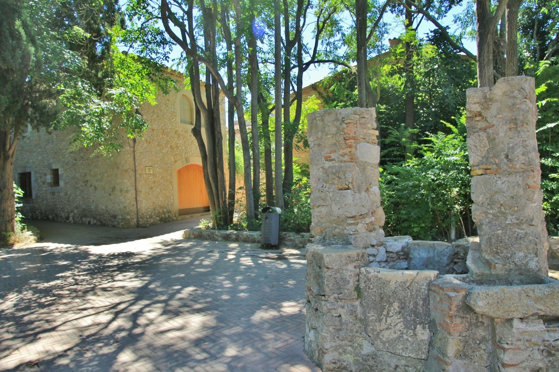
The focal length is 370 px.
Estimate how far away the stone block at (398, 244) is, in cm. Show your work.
Edge pixels: (383, 242), (412, 240)
Actual size ≈ 34.8 cm
Size in pixels = √((412 − 383)² + (242 − 240)²) = 29 px
Depth = focal length × actual size / size in pixels = 370 × 34.8 / 29 = 444.0 cm
